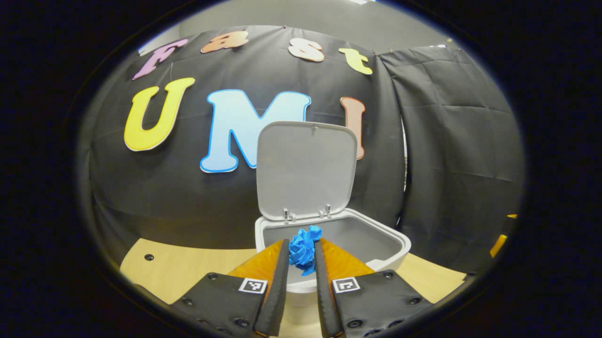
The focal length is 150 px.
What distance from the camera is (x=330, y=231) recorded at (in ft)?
1.06

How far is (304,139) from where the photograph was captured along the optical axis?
0.921ft

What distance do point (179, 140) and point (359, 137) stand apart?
705 millimetres

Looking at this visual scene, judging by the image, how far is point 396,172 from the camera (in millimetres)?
737

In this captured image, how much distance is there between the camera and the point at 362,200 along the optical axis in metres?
0.67

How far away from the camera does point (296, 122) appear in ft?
0.87

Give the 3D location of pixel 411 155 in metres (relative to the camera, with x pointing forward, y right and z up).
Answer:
(0.678, 0.631, 0.106)

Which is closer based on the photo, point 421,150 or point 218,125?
point 218,125

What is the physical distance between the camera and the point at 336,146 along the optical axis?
308 mm

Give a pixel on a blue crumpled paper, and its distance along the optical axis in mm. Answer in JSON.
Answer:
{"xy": [304, 248], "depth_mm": 121}

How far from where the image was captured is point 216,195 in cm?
42.6

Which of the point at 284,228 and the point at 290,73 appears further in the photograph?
the point at 290,73

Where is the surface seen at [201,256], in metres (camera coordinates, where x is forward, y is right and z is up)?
(0.388, -0.371, -0.362)

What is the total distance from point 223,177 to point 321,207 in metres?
0.32

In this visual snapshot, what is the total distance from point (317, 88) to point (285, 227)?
1.902 ft

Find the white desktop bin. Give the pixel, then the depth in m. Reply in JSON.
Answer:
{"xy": [393, 241], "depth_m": 0.184}

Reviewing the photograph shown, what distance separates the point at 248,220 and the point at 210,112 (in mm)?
439

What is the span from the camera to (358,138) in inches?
24.17
